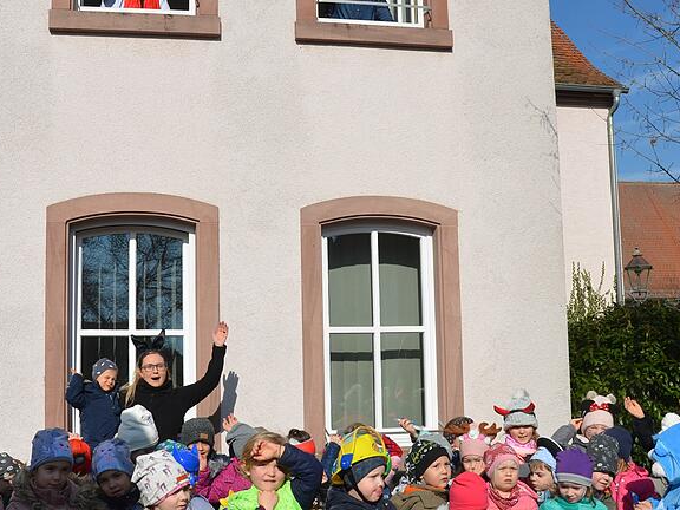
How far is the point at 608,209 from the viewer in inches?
698

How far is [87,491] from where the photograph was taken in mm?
5043

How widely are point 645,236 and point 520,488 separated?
106 feet

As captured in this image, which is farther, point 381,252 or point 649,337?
point 649,337

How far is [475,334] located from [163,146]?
2630 mm

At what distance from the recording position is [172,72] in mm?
7477

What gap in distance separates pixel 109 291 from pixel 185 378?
82cm

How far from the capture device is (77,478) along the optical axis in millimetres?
5271

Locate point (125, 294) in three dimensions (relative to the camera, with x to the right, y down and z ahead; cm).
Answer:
(-151, 28, 739)

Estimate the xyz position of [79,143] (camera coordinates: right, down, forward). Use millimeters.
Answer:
(-1811, -776, 7287)

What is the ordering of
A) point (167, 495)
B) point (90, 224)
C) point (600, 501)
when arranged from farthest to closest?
point (90, 224), point (600, 501), point (167, 495)

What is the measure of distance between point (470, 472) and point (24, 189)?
11.9 ft

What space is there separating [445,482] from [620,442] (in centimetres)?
185

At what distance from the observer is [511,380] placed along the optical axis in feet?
25.5

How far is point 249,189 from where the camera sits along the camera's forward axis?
7.47 metres

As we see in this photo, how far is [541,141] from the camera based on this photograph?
8.06 m

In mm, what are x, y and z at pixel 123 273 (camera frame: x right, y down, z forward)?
(-1531, 129, 7409)

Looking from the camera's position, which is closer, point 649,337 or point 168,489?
point 168,489

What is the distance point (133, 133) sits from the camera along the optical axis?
7367 millimetres

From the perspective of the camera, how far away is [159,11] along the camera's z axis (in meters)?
7.60

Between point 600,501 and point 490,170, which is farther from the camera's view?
point 490,170

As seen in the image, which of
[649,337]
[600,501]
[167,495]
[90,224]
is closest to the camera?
[167,495]

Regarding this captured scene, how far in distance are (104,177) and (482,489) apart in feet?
11.3
